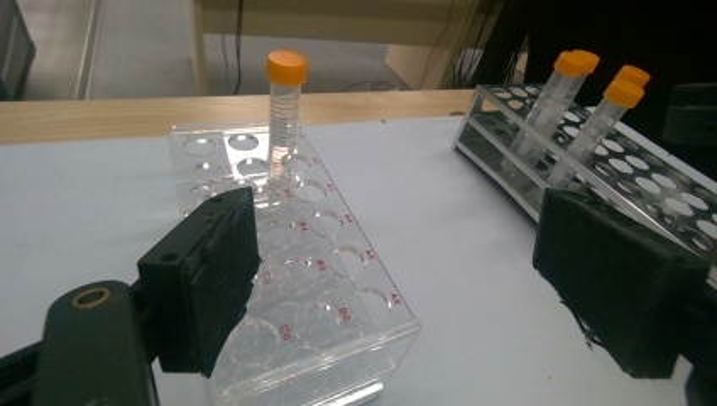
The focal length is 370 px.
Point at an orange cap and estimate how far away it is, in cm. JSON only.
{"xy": [288, 66], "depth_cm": 18.3}
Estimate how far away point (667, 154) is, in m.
0.493
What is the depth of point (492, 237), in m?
0.304
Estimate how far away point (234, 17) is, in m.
1.296
